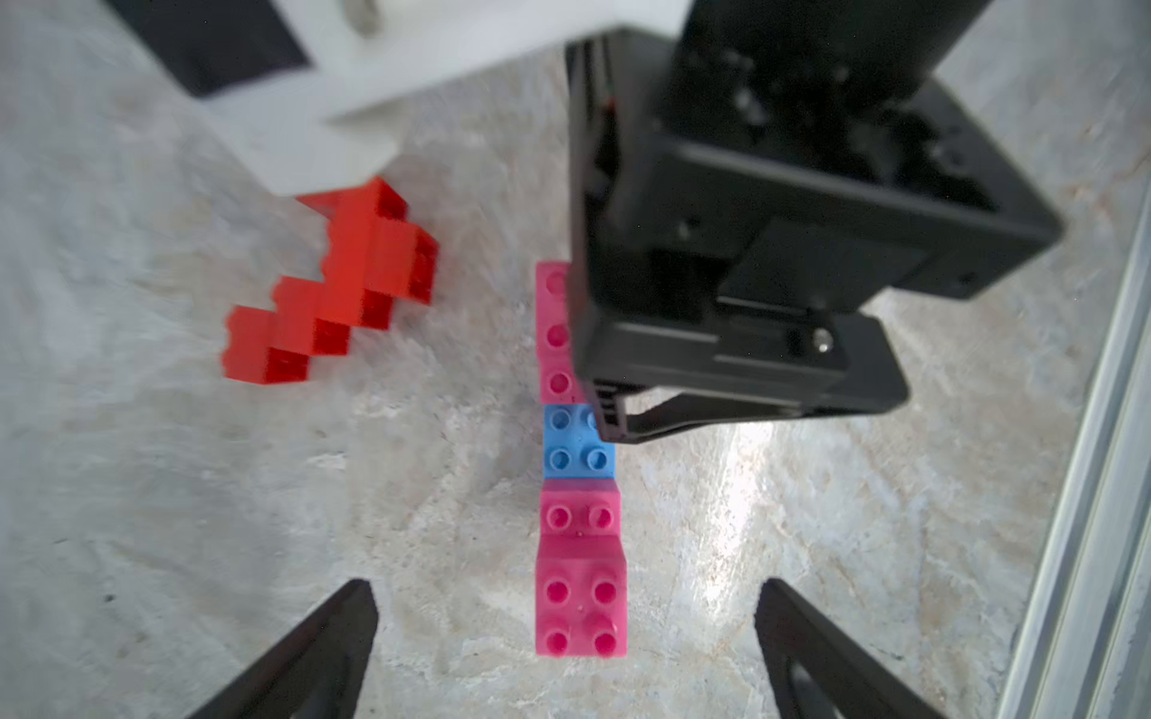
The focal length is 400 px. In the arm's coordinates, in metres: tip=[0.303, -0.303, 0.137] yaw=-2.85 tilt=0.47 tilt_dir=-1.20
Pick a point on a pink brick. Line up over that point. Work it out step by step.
Pink brick: pixel (581, 565)
Where the gripper would land: (573, 507)
Gap right in the picture: about 0.003 m
Gap up in the picture: about -0.014 m
Picture right, in the arm's axes = (cos(yaw), sin(yaw)) = (cos(-2.85), sin(-2.85)) = (-0.958, -0.287)
Picture up, in the arm's axes = (-sin(yaw), cos(yaw)) = (0.287, -0.958)
Move = gap right * picture right + gap up * picture up = 0.003 * (-0.958, -0.287) + (-0.014) * (0.287, -0.958) = (-0.007, 0.013) m
Target = tip + move = (0.303, -0.303) + (-0.007, 0.013) = (0.296, -0.290) m
Distance to move = sqrt((-0.007)^2 + 0.013^2) = 0.015 m
Lined up before moving (within 0.02 m)? 0.015 < 0.02, so yes
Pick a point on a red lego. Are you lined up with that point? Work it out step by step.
Red lego: pixel (253, 363)
Where the gripper would land: (573, 507)
Gap right in the picture: about -0.145 m
Gap up in the picture: about 0.053 m
Picture right, in the arm's axes = (cos(yaw), sin(yaw)) = (cos(-2.85), sin(-2.85)) = (-0.958, -0.287)
Picture up, in the arm's axes = (-sin(yaw), cos(yaw)) = (0.287, -0.958)
Move = gap right * picture right + gap up * picture up = -0.145 * (-0.958, -0.287) + 0.053 * (0.287, -0.958) = (0.154, -0.009) m
Target = tip + move = (0.303, -0.303) + (0.154, -0.009) = (0.457, -0.312) m
Distance to move = sqrt(0.154^2 + (-0.009)^2) = 0.154 m
Lined up (within 0.02 m)? 0.154 >= 0.02, so no
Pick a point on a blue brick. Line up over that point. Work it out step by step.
Blue brick: pixel (577, 458)
Where the gripper would land: (573, 507)
Gap right in the picture: about 0.001 m
Gap up in the picture: about 0.013 m
Picture right, in the arm's axes = (cos(yaw), sin(yaw)) = (cos(-2.85), sin(-2.85)) = (-0.958, -0.287)
Picture up, in the arm's axes = (-sin(yaw), cos(yaw)) = (0.287, -0.958)
Move = gap right * picture right + gap up * picture up = 0.001 * (-0.958, -0.287) + 0.013 * (0.287, -0.958) = (0.003, -0.013) m
Target = tip + move = (0.303, -0.303) + (0.003, -0.013) = (0.306, -0.316) m
Distance to move = sqrt(0.003^2 + (-0.013)^2) = 0.013 m
Lined up before moving (within 0.02 m)? 0.013 < 0.02, so yes
